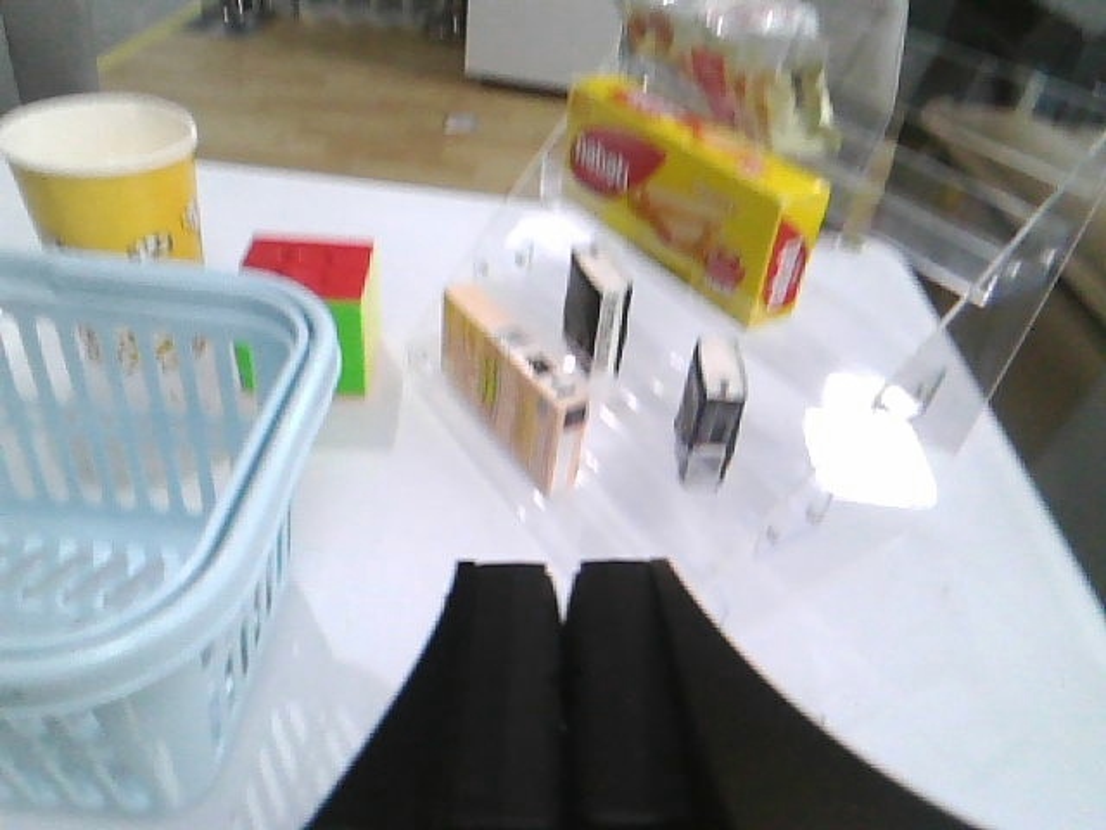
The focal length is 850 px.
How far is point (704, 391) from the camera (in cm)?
44.4
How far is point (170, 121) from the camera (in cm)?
58.4
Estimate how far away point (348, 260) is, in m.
0.616
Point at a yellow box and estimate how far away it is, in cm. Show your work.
Location: (731, 215)
Endpoints: (653, 255), (719, 128)
Size in pixels = sqrt((719 - 653)**2 + (255 - 128)**2) = 143 px
True size ~ 8.4 cm
Depth = focal length * true size / size in pixels = 850 * 8.4 / 143 = 49.9 cm
